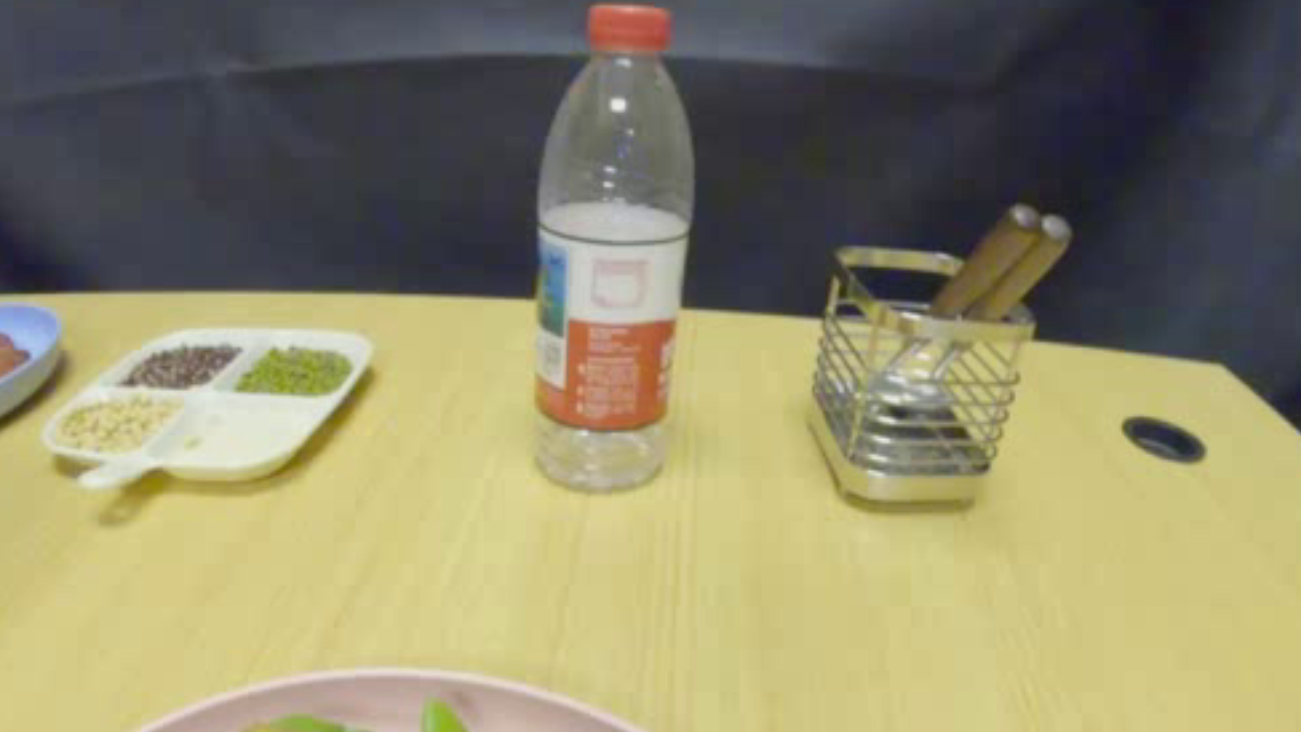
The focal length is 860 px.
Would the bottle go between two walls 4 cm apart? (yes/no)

no

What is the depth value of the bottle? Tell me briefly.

30.7 cm, roughly.

